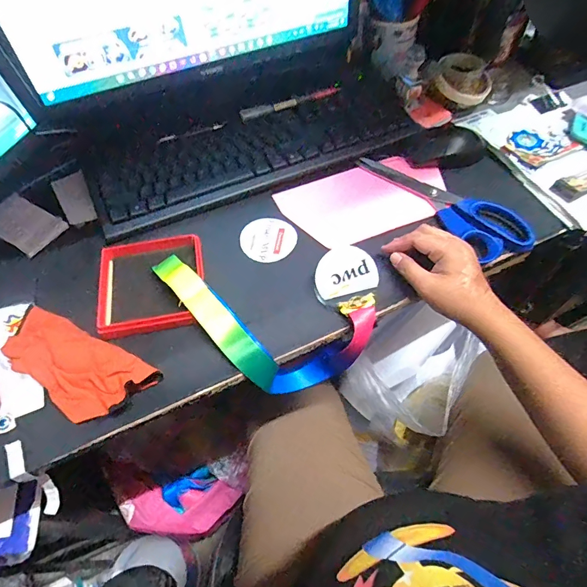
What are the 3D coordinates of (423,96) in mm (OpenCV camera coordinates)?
(196, -297, 618)

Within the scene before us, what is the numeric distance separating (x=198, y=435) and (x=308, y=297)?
0.45 m

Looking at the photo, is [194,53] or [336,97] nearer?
[194,53]

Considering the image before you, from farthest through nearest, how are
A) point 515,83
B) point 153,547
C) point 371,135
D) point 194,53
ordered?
1. point 153,547
2. point 515,83
3. point 371,135
4. point 194,53

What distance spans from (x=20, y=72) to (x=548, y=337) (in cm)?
92.0

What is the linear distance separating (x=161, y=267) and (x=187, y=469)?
47.1 centimetres

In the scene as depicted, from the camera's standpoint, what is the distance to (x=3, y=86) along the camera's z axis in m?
0.42

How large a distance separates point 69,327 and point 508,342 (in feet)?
1.47

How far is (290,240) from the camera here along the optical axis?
19.19 inches

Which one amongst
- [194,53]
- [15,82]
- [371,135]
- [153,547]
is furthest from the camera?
[153,547]

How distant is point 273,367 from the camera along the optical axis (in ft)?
1.33

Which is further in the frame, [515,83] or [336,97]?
[515,83]

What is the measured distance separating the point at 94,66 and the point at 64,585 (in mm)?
796

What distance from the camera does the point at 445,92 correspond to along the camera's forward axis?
0.61 meters

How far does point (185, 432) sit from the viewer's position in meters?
0.74

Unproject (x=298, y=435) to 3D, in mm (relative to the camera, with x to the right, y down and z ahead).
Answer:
(6, 194, 532)

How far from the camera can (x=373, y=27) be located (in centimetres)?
60.6

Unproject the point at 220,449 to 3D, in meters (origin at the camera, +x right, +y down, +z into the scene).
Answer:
(-0.143, 0.305, 0.759)

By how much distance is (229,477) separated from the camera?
73.7 cm

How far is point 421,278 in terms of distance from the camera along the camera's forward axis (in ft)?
1.38

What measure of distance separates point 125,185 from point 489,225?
1.490ft

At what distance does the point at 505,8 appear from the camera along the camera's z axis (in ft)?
2.15
